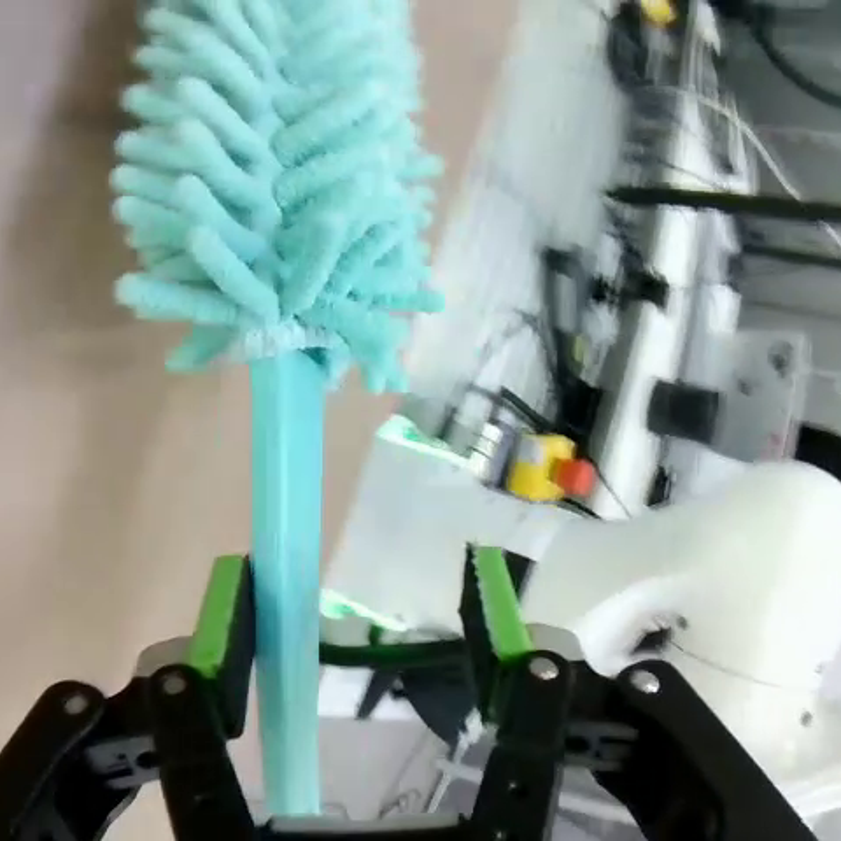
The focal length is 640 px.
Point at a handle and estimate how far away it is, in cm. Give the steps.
Pixel: (286, 561)
Opposite edges: (254, 583), (318, 583)
Apparent span = 318 - 254 = 64 px
Actual span: about 1.5 cm
Distance from the camera = focal length * actual span / apparent span = 640 * 1.5 / 64 = 15.0 cm
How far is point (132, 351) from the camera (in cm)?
21.9
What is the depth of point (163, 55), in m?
0.136
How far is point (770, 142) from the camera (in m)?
2.470
